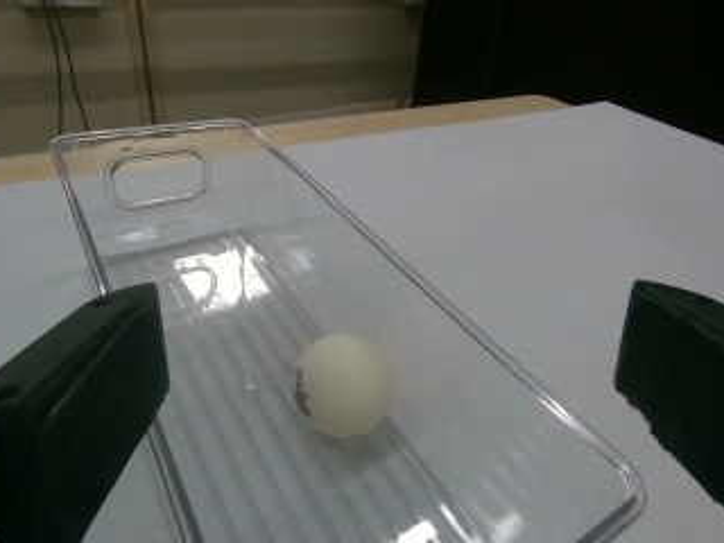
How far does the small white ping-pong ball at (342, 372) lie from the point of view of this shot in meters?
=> 0.183m
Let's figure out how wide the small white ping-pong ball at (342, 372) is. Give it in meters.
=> 0.037m
